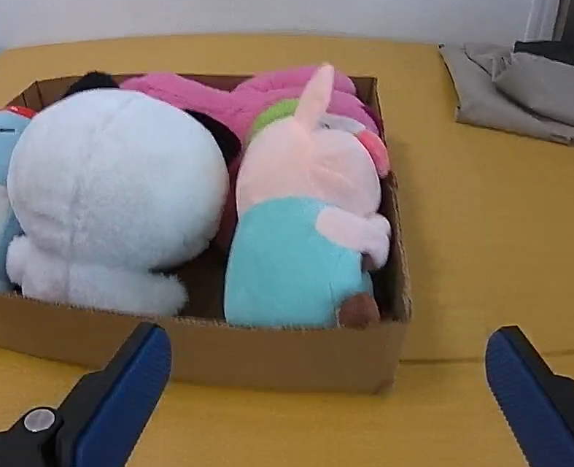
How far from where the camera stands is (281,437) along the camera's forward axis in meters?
0.259

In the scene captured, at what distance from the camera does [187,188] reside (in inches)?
10.71

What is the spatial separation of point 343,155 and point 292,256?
7.1 centimetres

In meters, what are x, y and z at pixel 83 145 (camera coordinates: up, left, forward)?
(0.050, 0.122, 0.245)

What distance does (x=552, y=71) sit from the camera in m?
0.617

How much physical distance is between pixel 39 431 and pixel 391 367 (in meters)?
0.220

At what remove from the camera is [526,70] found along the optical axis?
0.574 metres

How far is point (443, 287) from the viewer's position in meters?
0.351

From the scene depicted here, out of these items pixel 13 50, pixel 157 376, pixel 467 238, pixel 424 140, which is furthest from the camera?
pixel 13 50

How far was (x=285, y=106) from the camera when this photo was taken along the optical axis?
0.310m

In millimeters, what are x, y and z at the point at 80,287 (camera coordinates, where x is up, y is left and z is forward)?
(-35, 130, 259)

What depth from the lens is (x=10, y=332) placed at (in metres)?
0.274

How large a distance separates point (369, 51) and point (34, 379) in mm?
774

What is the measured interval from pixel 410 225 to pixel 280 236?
0.652 feet

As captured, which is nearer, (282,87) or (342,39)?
(282,87)

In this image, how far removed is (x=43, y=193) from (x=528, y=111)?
0.612 metres

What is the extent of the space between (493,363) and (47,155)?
256 mm

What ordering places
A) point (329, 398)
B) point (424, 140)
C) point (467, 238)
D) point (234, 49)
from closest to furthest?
1. point (329, 398)
2. point (467, 238)
3. point (424, 140)
4. point (234, 49)

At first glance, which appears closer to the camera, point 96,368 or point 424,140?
point 96,368

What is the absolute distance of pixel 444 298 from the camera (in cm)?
34.3

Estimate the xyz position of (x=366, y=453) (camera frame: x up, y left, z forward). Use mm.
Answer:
(-136, -46, 249)

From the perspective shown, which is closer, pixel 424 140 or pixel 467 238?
pixel 467 238

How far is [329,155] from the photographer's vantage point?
0.269 metres
